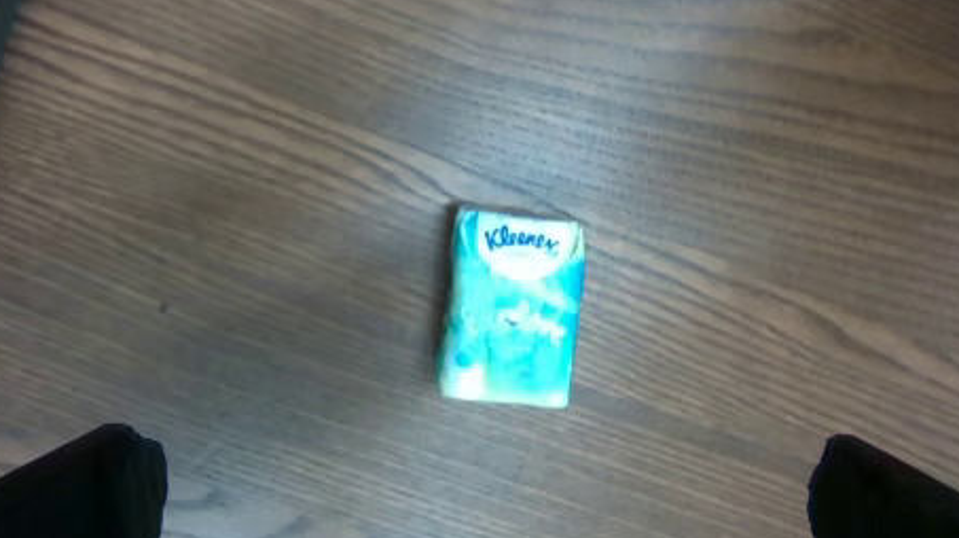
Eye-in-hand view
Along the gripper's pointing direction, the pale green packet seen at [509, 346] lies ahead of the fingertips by 15 centimetres.
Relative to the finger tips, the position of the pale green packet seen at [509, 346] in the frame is higher.
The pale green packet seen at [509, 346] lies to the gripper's right.
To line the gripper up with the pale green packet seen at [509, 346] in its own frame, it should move 1 centimetre to the right and 9 centimetres down.
